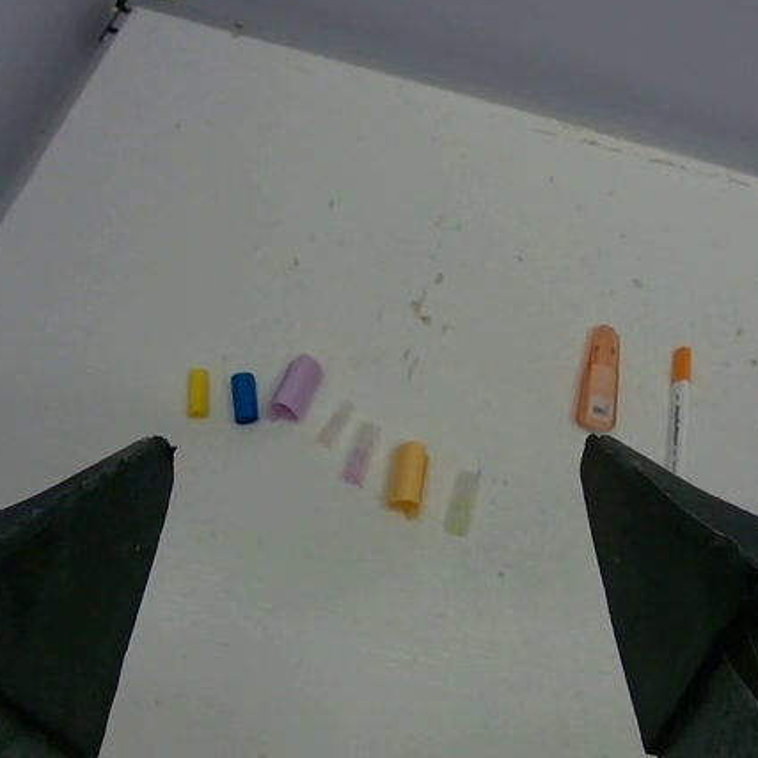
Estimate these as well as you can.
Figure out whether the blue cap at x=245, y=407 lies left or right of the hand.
left
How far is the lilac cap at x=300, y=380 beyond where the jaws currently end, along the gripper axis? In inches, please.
7.7 inches
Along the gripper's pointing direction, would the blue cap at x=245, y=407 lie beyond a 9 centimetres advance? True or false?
true
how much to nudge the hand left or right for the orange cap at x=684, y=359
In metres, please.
right: 0.207 metres
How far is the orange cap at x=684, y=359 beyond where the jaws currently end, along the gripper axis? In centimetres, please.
25.4 centimetres
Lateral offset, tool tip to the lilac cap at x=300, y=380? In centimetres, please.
left: 7.0 centimetres
